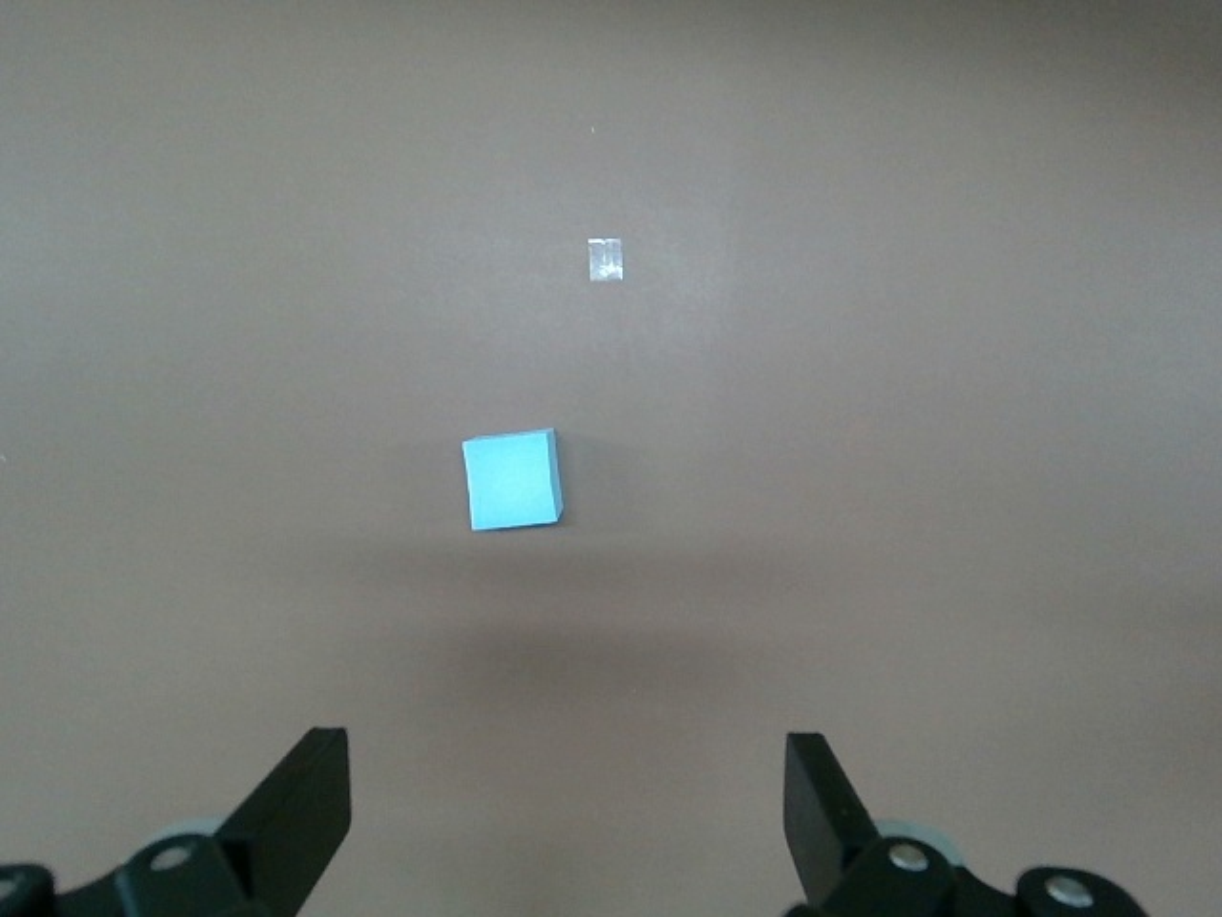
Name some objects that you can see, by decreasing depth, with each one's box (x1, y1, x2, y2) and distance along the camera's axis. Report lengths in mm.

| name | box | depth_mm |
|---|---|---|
| small clear plastic piece | [588, 239, 622, 283] | 546 |
| light blue cube | [462, 428, 563, 531] | 508 |

